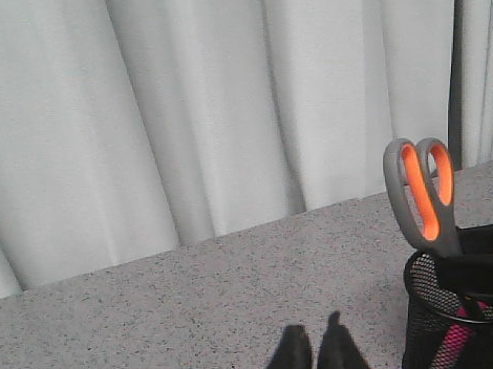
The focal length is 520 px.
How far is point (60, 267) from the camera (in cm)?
54.5
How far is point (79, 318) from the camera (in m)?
0.48
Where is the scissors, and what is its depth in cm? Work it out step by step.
Pixel: (406, 159)
Edges: (415, 145), (426, 252)
Apparent size = √((426 - 415)² + (252 - 145)²) = 108 px
Real size ≈ 6.5 cm
Depth = focal length · real size / apparent size = 520 · 6.5 / 108 = 31.3 cm
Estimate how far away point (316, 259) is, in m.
0.55
